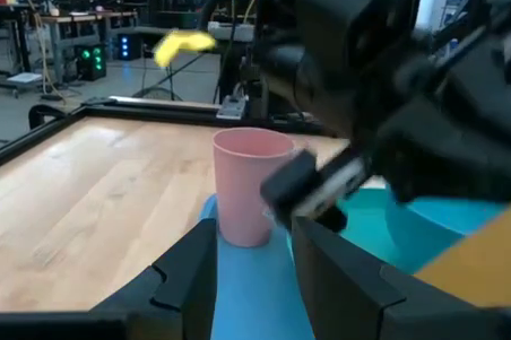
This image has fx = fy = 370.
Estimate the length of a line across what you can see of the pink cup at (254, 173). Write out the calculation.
Real size ≈ 12.7 cm
Endpoints: (254, 129), (254, 246)
Size in the image = 246 − 129 = 117 px
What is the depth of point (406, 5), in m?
0.167
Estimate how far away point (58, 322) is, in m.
0.035
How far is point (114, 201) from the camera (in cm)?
47.2
